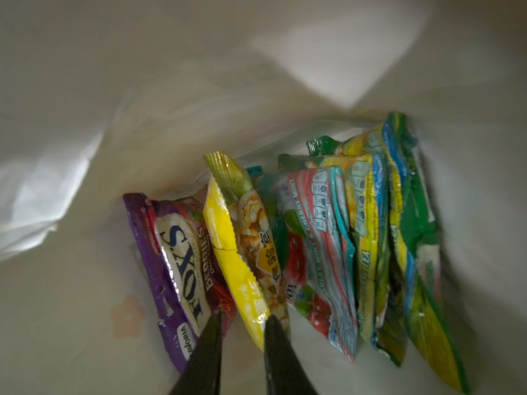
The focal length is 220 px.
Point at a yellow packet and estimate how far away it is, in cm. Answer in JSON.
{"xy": [237, 224], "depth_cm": 13.6}
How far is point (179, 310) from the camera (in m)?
0.160
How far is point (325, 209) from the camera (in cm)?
15.2
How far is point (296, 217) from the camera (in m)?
0.183
